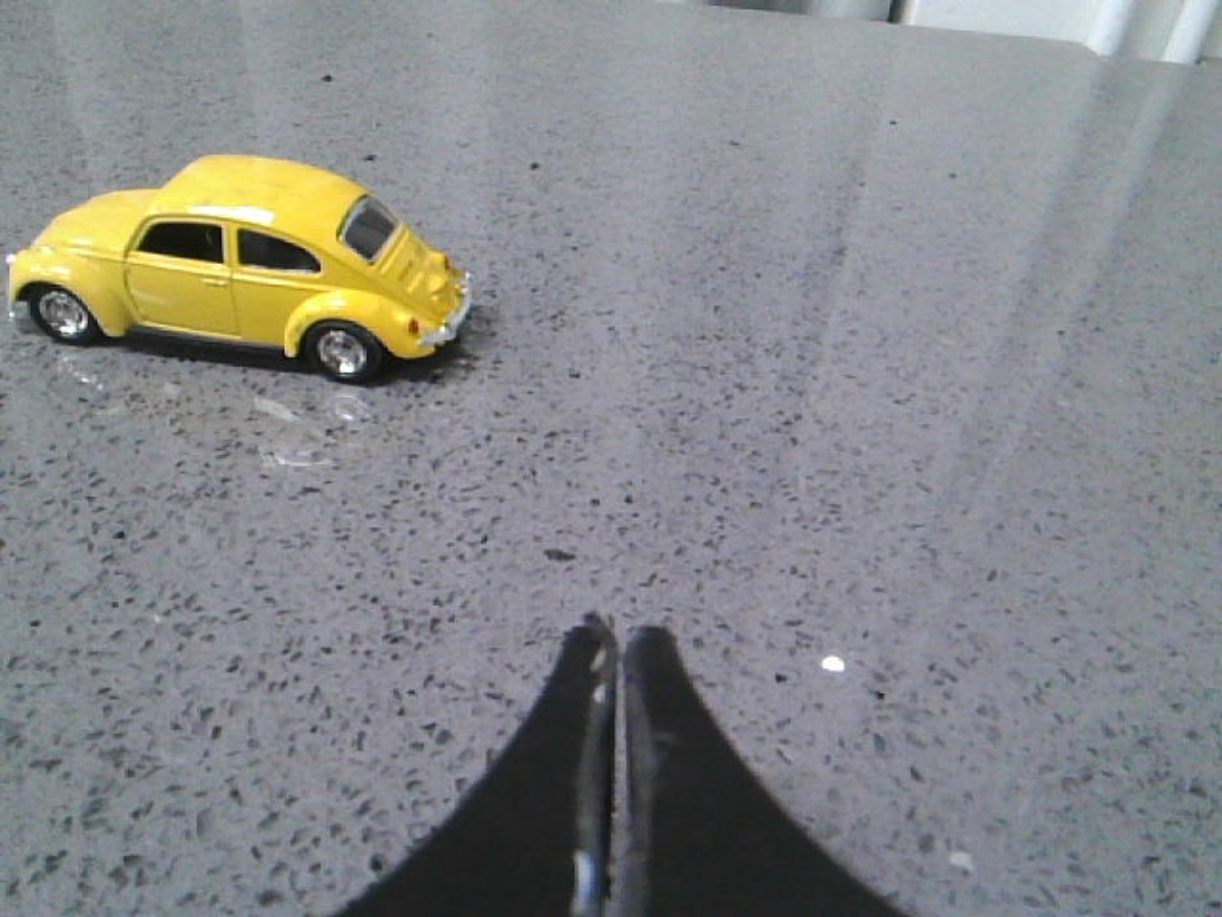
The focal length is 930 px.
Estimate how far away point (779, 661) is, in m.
0.175
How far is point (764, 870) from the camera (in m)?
0.067
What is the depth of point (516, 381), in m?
0.242
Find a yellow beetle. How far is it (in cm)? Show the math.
Location: (256, 249)
Edges: (231, 340), (256, 157)
Span in pixels = sqrt((256 - 231)^2 + (340 - 157)^2) = 185 px
Actual span ≈ 4.7 cm
Distance from the camera = focal length * actual span / span in pixels = 930 * 4.7 / 185 = 23.6 cm
